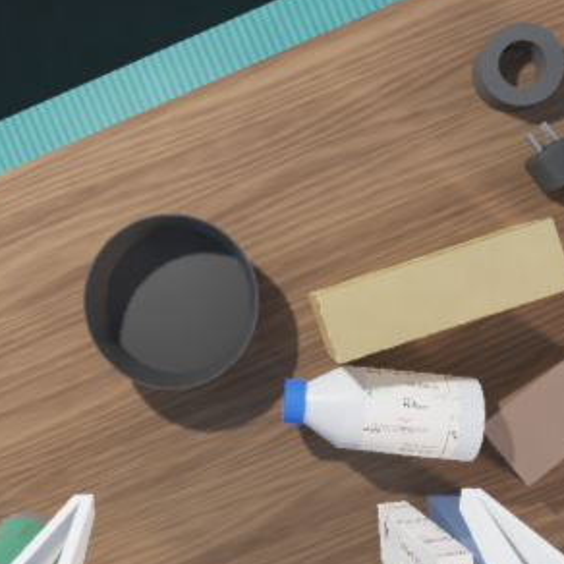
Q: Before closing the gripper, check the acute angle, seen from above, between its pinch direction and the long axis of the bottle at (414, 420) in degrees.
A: 6
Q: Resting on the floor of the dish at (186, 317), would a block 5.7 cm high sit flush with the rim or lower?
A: No.
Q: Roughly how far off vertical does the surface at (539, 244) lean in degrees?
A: 90
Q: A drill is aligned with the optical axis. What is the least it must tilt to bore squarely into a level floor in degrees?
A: 2
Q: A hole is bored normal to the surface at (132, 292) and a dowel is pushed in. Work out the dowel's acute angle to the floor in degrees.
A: 90
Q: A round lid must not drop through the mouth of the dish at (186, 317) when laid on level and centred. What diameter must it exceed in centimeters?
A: 11.4
